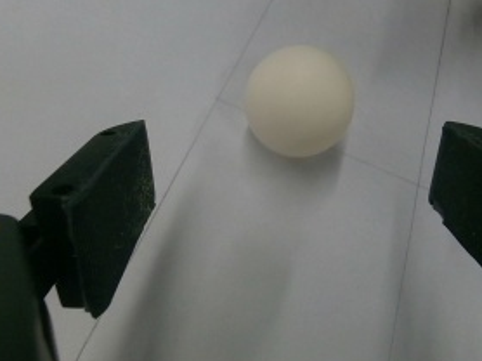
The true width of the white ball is 3.7 cm.
